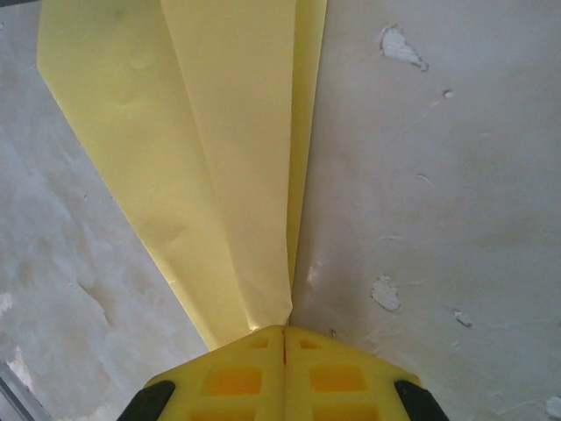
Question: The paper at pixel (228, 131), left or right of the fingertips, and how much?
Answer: 1.5 centimetres to the left

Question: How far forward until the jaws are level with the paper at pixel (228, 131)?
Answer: 2.7 centimetres

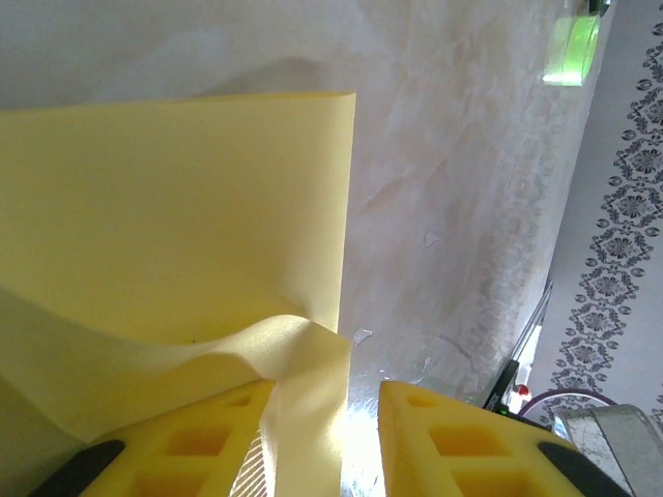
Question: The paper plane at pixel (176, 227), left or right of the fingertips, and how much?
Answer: 2.5 centimetres to the left

